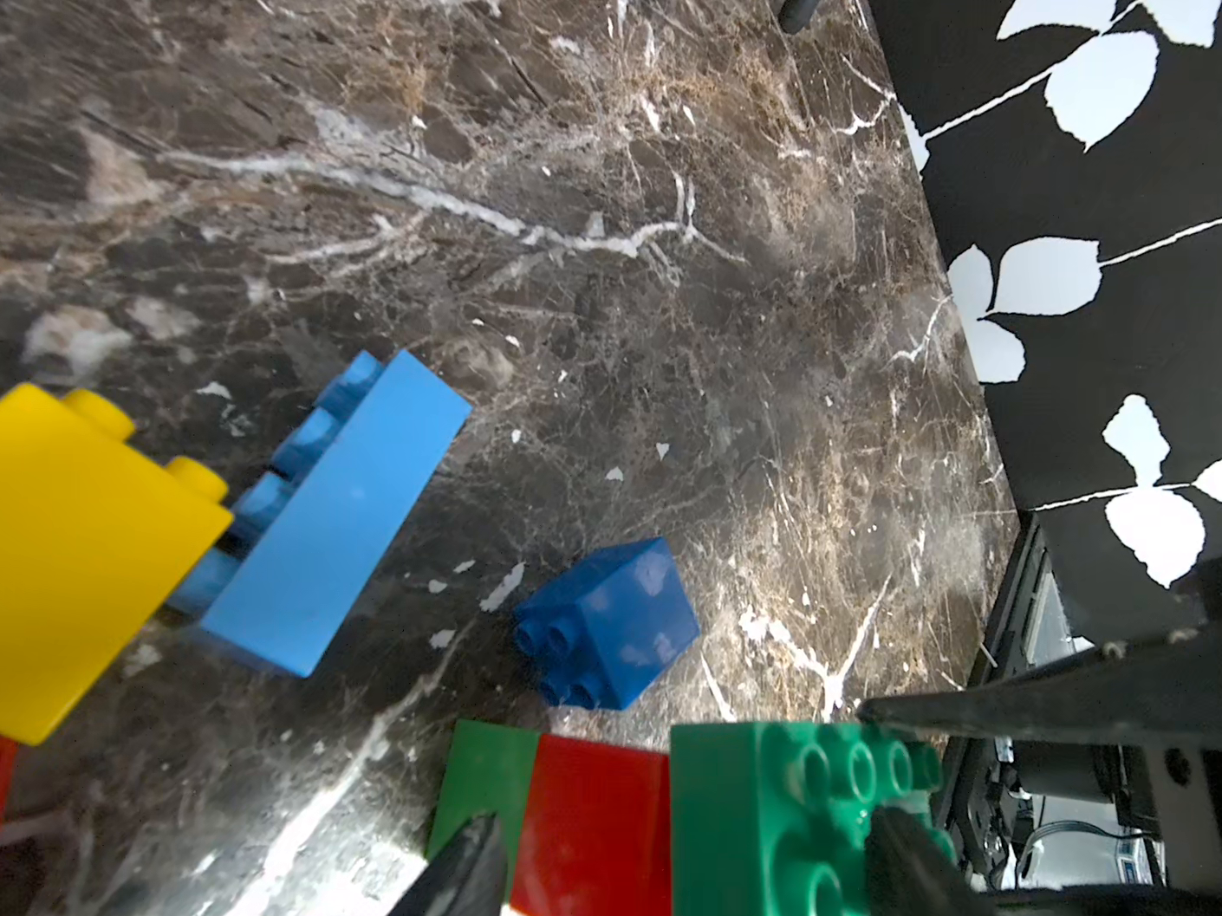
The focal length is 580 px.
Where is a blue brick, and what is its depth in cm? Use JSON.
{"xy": [606, 626], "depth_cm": 15.7}
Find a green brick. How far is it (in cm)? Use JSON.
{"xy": [779, 789], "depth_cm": 9.1}
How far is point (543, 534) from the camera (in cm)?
18.6
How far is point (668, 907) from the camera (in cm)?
10.0
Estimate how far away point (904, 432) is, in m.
0.422
